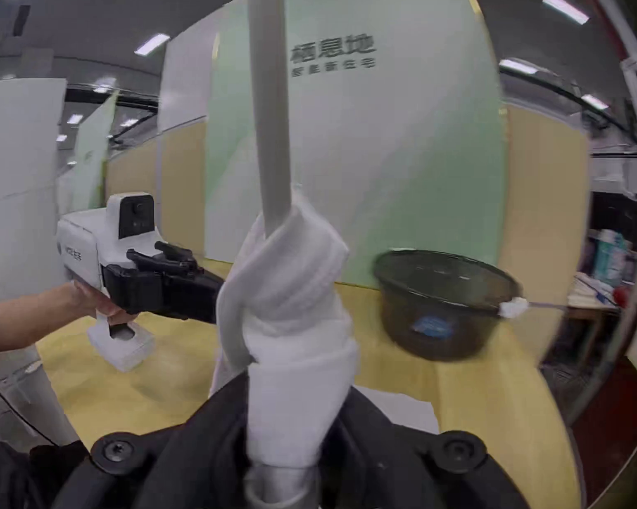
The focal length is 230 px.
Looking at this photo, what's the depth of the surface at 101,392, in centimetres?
23.4 centimetres
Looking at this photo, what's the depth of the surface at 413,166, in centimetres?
64.4 centimetres
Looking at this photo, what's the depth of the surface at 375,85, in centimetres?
61.9 centimetres
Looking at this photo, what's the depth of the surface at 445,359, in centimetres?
40.5 centimetres
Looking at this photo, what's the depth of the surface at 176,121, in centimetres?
95.1 centimetres
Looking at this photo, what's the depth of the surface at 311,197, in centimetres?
77.9 centimetres
